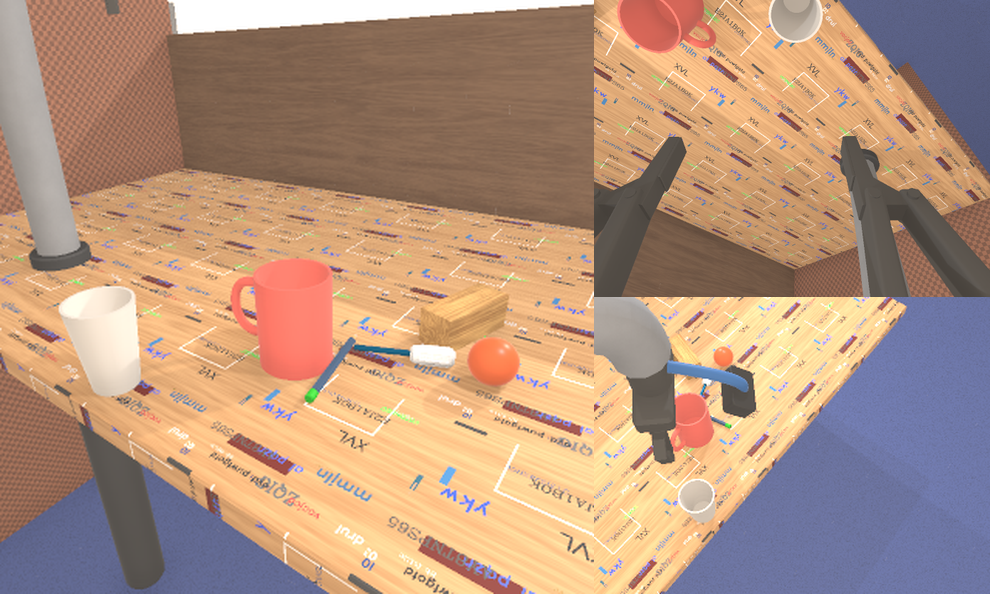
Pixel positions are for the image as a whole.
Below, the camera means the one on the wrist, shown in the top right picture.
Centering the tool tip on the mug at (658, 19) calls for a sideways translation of 19 centimetres to the left.
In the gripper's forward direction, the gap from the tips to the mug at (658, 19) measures 30 centimetres.
